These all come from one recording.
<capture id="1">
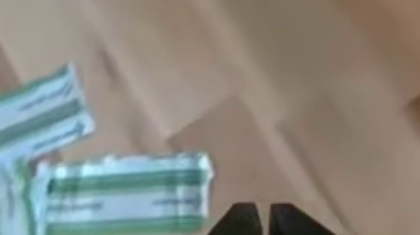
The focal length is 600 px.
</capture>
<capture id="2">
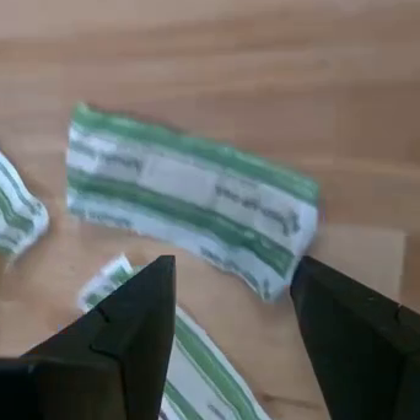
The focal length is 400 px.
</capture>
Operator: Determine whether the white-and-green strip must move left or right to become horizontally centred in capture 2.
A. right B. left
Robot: A. right
